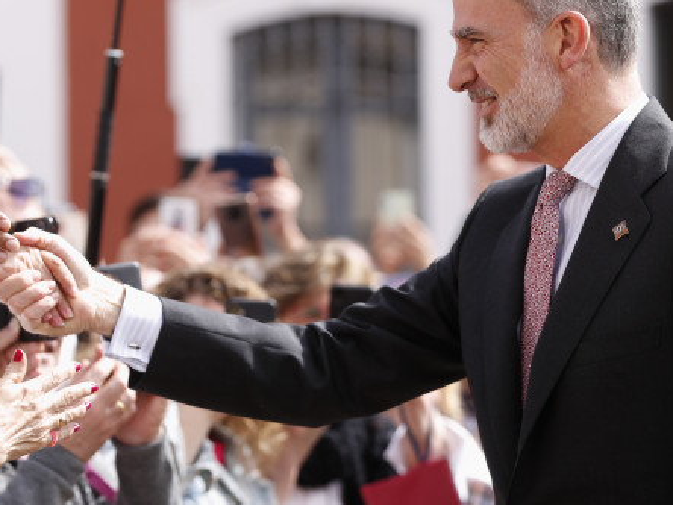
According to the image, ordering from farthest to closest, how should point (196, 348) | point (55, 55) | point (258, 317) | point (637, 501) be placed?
point (55, 55), point (258, 317), point (196, 348), point (637, 501)

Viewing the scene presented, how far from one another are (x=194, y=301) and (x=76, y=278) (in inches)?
81.7

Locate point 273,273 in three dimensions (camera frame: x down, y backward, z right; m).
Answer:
(0.07, -9.16, -0.20)

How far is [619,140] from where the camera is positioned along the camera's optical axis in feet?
17.1

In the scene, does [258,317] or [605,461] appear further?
[258,317]

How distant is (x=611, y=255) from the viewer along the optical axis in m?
4.92

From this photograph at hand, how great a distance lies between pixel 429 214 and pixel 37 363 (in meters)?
14.0

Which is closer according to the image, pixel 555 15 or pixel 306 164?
pixel 555 15

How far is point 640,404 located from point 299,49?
1618 centimetres

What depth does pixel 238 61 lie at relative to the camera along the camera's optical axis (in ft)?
68.3

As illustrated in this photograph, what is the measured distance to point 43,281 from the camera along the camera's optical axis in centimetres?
539

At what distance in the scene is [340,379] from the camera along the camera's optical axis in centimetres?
576

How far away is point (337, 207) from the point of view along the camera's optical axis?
2094 cm

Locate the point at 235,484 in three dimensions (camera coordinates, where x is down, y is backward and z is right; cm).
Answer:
(61, -757, -26)

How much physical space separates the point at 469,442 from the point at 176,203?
10.7 feet

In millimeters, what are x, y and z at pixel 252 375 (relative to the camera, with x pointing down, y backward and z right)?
(240, -5666, -165)

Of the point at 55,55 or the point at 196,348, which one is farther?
the point at 55,55

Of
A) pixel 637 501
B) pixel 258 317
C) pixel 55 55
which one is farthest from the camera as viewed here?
pixel 55 55

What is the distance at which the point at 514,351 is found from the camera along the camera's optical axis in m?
5.14

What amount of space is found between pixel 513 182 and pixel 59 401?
1.09 metres

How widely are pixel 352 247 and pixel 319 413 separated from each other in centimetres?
435

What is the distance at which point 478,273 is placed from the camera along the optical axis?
549 centimetres

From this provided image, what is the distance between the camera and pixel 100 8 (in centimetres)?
2009
